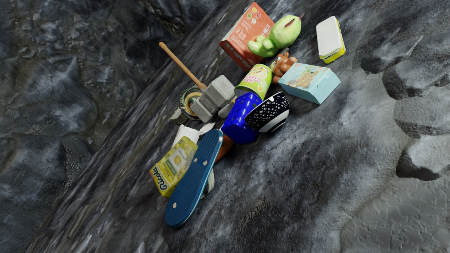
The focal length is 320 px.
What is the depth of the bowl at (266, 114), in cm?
81.1
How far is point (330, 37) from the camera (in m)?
0.889
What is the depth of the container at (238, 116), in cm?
90.5
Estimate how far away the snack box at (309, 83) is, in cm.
82.1
